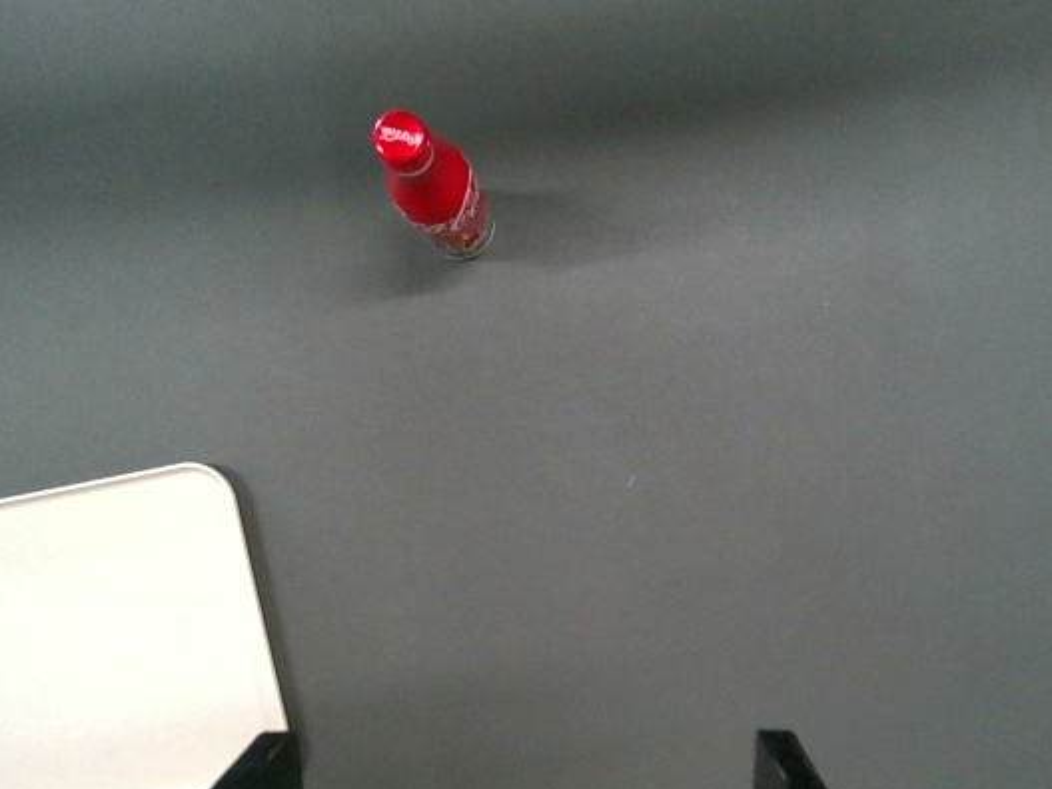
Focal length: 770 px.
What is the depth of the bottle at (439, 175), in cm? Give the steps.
Actual size: about 5.1 cm
Opposite edges: (402, 213), (462, 153)
Size in the image = sqrt((462 - 402)^2 + (213 - 153)^2) = 85 px
Distance from the camera = focal length * actual size / size in the image = 770 * 5.1 / 85 = 46.2 cm
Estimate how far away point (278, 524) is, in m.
0.600
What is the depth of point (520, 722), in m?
0.608
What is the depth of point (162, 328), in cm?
59.0
